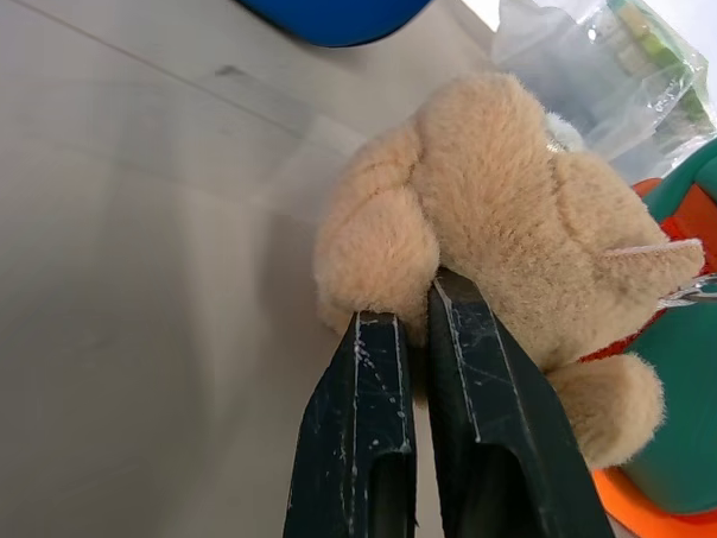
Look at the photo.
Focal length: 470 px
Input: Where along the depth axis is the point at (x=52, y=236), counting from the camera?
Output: Roughly 94 mm.
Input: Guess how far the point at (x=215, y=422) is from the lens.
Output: Roughly 94 mm.
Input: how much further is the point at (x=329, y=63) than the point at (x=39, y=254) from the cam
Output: Roughly 131 mm.
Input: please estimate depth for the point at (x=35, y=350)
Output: Roughly 81 mm.
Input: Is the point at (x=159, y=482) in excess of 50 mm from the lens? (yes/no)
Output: Yes.
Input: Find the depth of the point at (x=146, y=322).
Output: Roughly 97 mm.
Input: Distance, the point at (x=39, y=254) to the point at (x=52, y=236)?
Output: Roughly 5 mm.
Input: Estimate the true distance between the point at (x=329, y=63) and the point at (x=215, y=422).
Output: Roughly 181 mm.
